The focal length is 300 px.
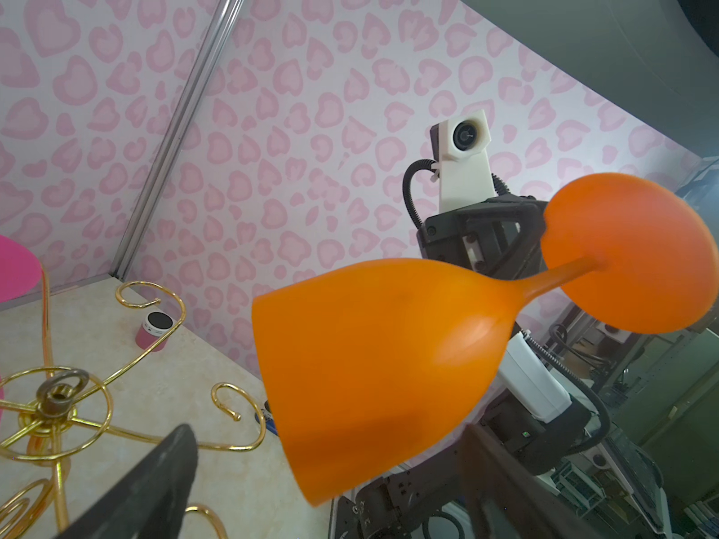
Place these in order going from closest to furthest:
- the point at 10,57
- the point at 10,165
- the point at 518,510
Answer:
the point at 518,510, the point at 10,57, the point at 10,165

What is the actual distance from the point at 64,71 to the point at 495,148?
0.818m

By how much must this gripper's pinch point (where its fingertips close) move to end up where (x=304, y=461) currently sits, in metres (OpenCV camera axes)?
(-0.007, 0.010, 0.007)

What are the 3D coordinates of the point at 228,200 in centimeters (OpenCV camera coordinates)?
(-34.0, -16.7, 74.0)

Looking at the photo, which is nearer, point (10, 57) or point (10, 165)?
point (10, 57)

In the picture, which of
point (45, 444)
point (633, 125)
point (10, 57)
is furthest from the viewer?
point (633, 125)

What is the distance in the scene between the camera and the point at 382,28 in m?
0.672

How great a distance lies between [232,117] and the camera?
0.699 m

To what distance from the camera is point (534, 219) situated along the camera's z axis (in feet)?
0.620

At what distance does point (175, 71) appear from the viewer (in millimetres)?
611

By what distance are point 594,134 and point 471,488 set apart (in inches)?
33.21

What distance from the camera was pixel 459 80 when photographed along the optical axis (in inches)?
27.40

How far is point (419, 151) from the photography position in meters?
0.723

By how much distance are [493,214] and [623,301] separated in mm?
92

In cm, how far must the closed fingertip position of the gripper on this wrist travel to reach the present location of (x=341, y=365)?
2.3

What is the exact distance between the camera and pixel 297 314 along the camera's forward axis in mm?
110

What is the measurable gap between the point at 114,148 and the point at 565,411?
88.4 centimetres

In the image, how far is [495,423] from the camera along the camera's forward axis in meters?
0.495

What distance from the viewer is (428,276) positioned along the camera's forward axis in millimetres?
125

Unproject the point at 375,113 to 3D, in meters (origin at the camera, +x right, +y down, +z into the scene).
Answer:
(0.031, -0.336, 0.706)

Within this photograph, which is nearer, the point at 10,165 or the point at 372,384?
the point at 372,384

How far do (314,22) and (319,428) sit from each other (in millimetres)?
803

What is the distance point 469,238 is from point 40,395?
292 millimetres

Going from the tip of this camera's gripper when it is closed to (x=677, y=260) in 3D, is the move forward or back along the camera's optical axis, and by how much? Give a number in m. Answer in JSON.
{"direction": "forward", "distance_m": 0.040}

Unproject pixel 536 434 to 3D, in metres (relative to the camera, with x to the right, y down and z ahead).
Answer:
(0.240, 0.212, 0.448)

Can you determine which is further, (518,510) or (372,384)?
(372,384)

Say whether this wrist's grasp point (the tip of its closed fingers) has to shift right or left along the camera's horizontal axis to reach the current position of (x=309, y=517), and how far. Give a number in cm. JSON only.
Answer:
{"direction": "left", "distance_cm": 8.3}
